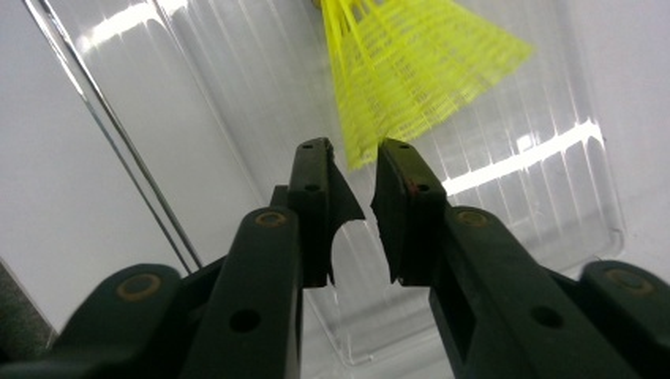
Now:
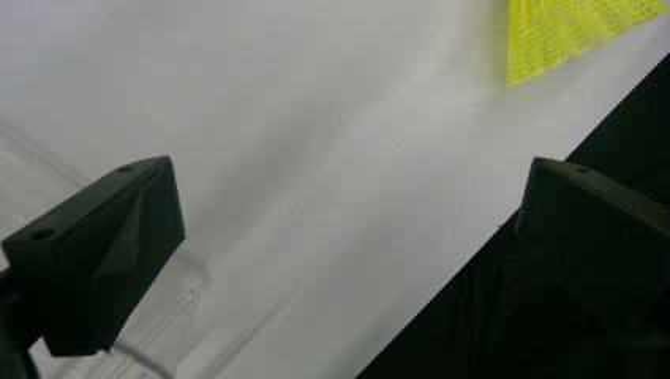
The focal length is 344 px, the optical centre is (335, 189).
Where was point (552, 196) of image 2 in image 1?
on the gripper
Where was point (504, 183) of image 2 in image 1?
out of view
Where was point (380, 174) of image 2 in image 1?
out of view
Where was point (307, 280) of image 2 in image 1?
out of view
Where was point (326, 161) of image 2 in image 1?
out of view
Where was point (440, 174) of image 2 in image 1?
out of view
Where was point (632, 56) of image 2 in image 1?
out of view
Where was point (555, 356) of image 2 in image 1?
out of view
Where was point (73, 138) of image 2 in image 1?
[608, 61]
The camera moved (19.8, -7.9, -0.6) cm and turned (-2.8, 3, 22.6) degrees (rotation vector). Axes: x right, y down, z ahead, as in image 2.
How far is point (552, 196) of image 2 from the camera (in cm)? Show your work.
In image 1: it moves with the camera, so can't triangulate
Estimated depth ≈ 8.0 cm
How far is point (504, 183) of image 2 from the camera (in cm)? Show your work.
In image 1: out of view, so can't triangulate
Estimated depth ≈ 21.0 cm
